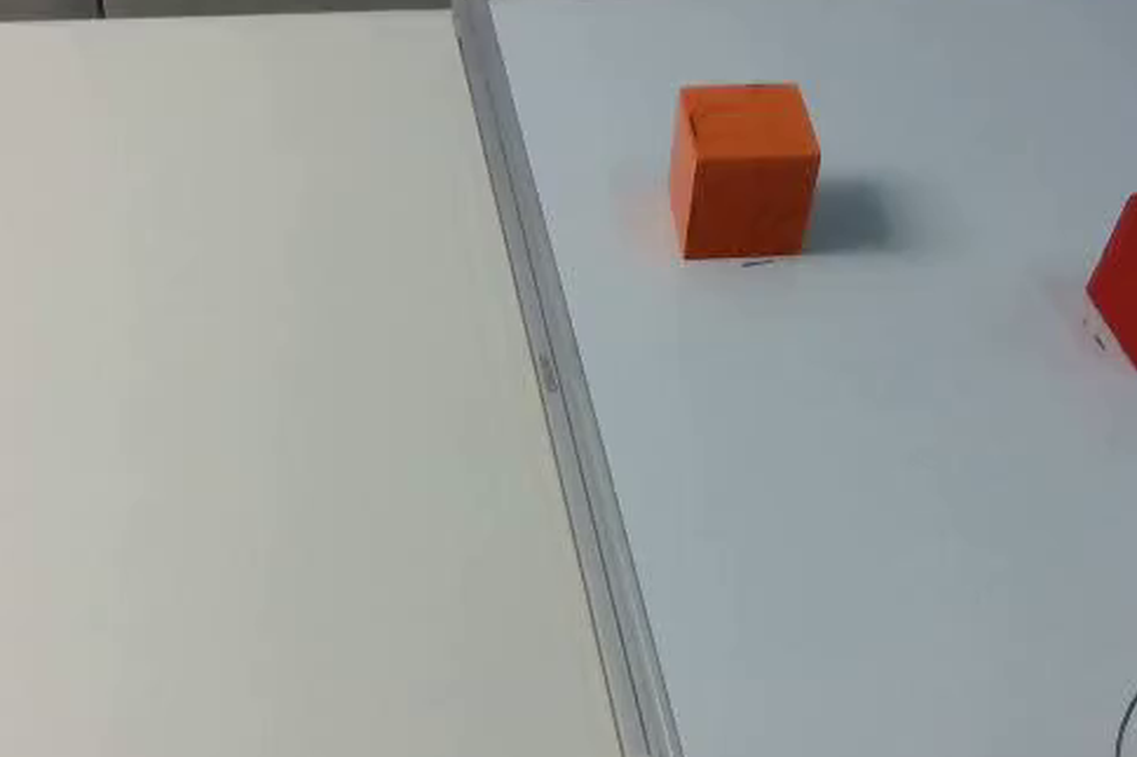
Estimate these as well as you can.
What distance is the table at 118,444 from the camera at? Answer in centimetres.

53.4 centimetres

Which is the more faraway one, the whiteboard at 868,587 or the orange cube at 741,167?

the orange cube

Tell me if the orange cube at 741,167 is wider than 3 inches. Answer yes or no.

no

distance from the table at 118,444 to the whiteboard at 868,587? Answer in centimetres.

27.4 centimetres

